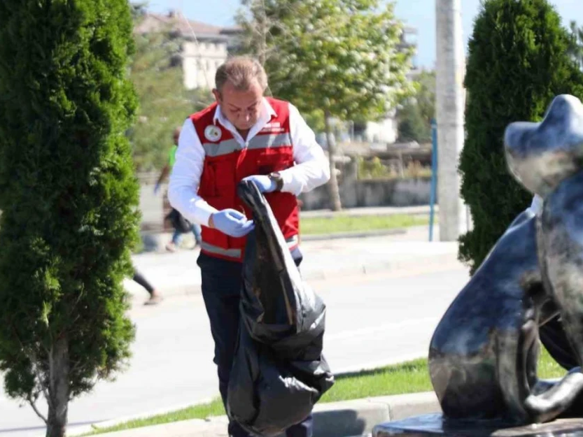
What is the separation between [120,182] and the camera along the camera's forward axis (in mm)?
10708

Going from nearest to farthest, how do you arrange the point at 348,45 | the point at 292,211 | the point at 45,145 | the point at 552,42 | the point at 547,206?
the point at 547,206, the point at 292,211, the point at 45,145, the point at 552,42, the point at 348,45

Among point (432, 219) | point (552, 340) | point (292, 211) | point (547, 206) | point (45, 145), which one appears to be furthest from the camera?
point (432, 219)

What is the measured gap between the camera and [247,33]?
2043 inches

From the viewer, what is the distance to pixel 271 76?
5335 cm

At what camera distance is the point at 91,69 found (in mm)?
10607

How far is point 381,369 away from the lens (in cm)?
1404

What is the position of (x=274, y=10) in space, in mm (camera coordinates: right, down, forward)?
(-445, -5287, 52186)

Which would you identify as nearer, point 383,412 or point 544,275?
point 544,275

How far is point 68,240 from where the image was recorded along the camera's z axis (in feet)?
34.6

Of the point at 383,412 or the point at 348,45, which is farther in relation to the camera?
the point at 348,45

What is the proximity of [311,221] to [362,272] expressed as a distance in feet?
81.3

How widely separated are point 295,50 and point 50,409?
1732 inches

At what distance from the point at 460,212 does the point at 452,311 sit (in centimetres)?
2869

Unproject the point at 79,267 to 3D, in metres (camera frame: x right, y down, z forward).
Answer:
(-1.12, 0.26, 10.79)

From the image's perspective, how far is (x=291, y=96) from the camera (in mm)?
56442

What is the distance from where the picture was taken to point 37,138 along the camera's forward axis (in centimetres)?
1041

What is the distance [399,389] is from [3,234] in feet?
8.45

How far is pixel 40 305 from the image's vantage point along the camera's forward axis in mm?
10532

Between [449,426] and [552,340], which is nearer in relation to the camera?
[449,426]

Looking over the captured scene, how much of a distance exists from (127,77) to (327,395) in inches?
86.1

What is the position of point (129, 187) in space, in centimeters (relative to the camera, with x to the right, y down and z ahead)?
(-85, -16, 1080)

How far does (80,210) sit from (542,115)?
10.5 feet
